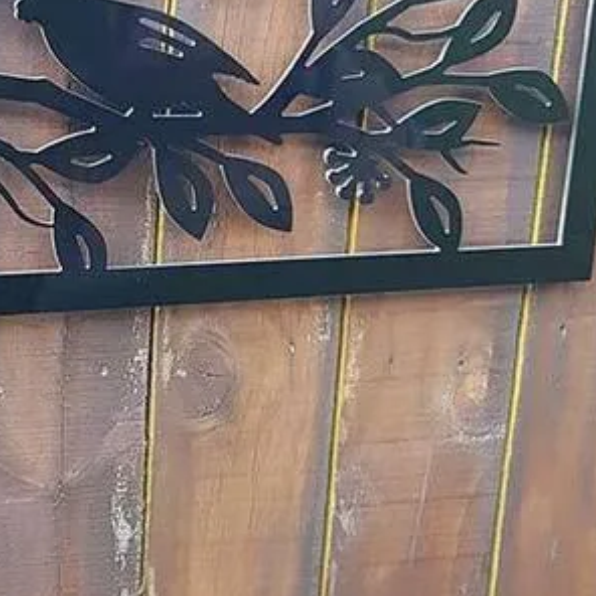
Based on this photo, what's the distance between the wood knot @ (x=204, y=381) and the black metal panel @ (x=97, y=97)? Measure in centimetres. 23.3 cm
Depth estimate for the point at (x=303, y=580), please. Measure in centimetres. About 162.5 cm.
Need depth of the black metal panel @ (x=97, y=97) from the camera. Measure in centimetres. The depth is 144.8 cm.
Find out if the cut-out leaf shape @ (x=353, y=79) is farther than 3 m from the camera no
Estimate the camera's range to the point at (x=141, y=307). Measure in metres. 1.501 m or so.
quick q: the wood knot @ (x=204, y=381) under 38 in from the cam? no
